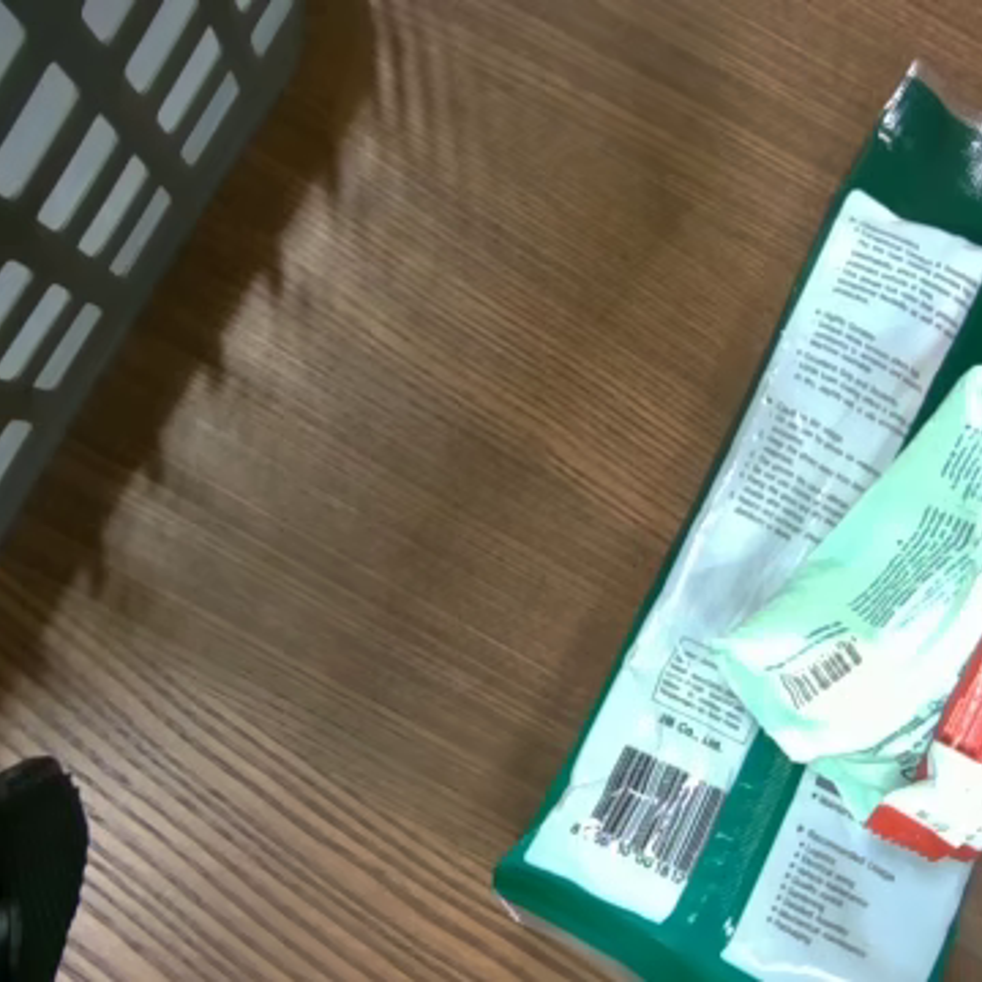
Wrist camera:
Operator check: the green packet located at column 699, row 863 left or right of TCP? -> right
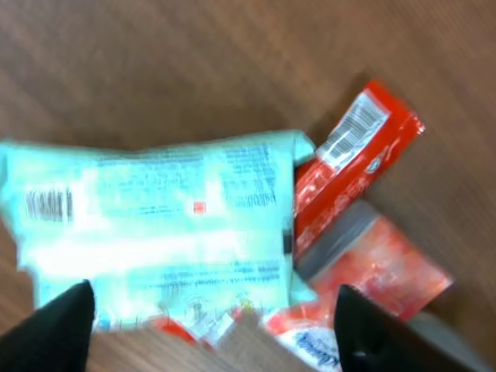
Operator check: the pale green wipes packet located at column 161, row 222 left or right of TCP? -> left
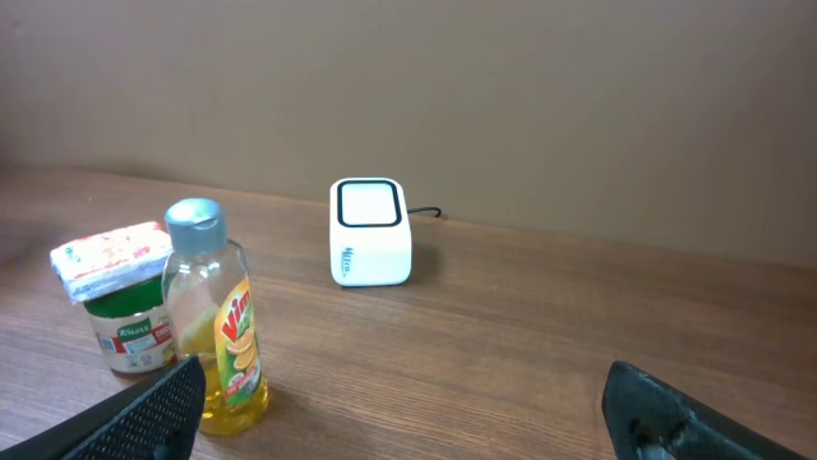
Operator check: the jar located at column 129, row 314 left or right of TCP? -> left
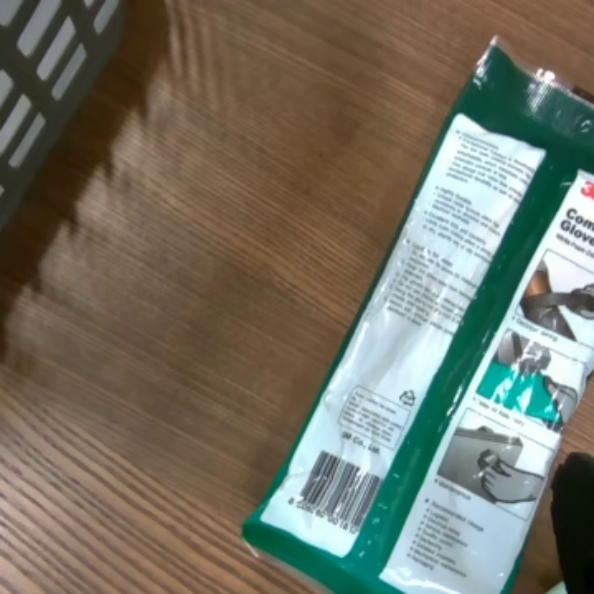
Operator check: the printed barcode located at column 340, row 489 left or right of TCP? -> right
